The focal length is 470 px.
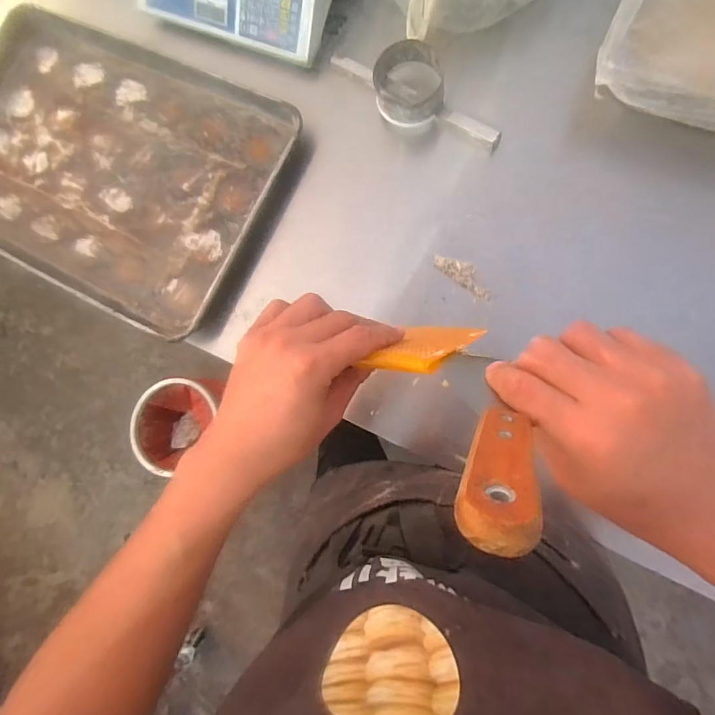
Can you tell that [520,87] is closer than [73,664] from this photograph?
No

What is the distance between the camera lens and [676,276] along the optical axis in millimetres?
615

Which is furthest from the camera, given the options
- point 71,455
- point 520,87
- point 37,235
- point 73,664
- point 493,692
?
point 71,455

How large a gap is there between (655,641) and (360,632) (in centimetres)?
141.7

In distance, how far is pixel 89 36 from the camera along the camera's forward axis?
767mm

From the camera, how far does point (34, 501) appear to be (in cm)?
169.1

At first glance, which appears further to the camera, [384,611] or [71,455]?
[71,455]

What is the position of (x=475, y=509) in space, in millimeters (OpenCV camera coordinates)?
(42, 53, 173)

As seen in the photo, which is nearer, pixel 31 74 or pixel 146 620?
pixel 146 620

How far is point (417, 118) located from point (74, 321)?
1.566 m

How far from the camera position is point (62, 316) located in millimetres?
1700

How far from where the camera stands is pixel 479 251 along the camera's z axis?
66.1cm

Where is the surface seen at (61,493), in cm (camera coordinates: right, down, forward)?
(-98.4, 43.5, 164.6)

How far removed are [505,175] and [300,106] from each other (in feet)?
1.163

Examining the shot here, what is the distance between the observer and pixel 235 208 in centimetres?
73.0

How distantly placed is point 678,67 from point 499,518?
26.09 inches

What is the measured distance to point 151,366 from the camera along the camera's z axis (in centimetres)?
162.1

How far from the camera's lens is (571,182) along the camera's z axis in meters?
0.669

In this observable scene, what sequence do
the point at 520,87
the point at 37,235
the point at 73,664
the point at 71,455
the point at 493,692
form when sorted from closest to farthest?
1. the point at 493,692
2. the point at 73,664
3. the point at 520,87
4. the point at 37,235
5. the point at 71,455

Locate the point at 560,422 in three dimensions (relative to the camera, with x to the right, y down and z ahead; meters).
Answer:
(0.104, 0.031, 0.241)

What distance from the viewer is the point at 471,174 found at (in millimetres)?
694

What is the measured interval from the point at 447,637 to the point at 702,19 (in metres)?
0.767

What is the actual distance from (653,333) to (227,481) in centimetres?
56.7
